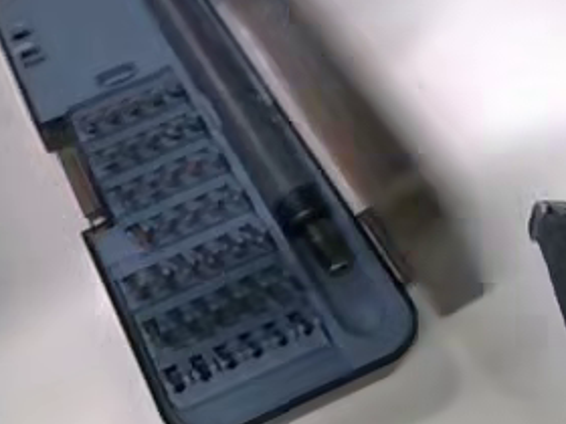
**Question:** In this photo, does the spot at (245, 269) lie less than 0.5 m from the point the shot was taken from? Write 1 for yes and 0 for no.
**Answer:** 1

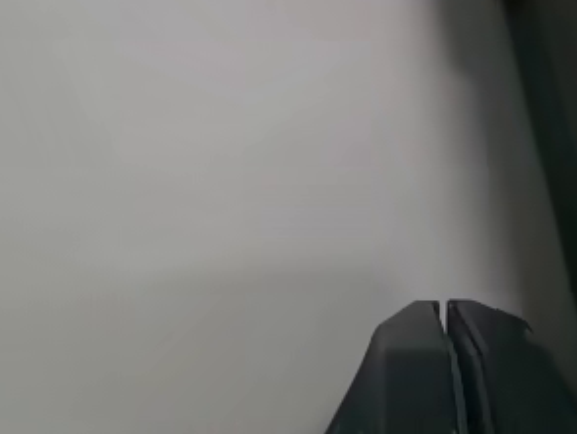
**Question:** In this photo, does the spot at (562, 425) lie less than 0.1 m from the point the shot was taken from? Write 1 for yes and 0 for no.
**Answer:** 1

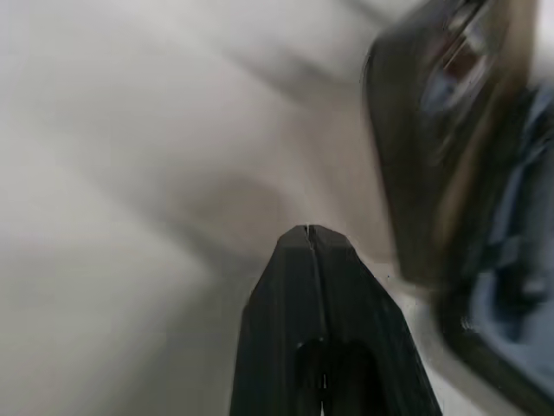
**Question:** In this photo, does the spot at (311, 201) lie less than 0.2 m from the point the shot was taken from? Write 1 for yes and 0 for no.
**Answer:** 1

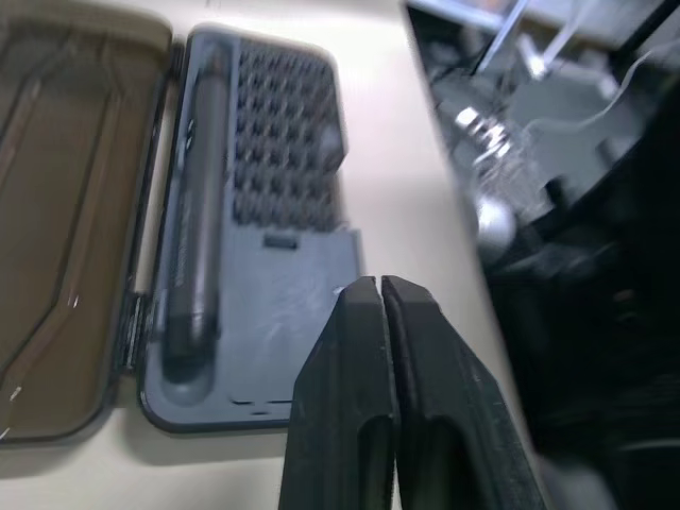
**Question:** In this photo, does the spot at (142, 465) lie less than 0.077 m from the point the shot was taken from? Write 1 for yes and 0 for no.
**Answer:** 0

